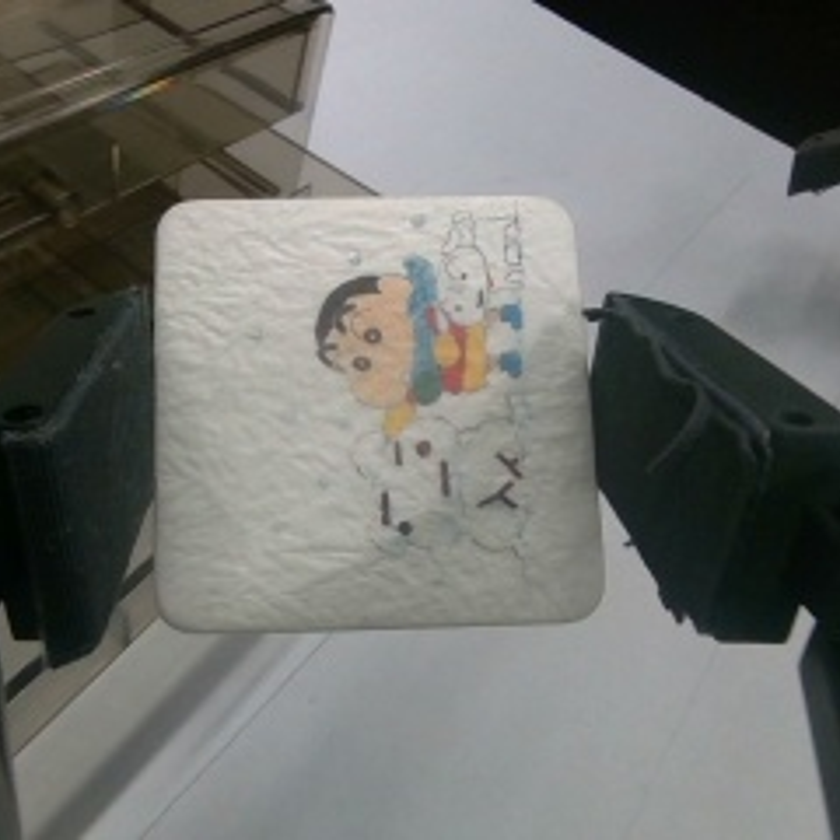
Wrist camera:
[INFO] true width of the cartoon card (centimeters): 6
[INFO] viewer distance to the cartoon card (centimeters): 11
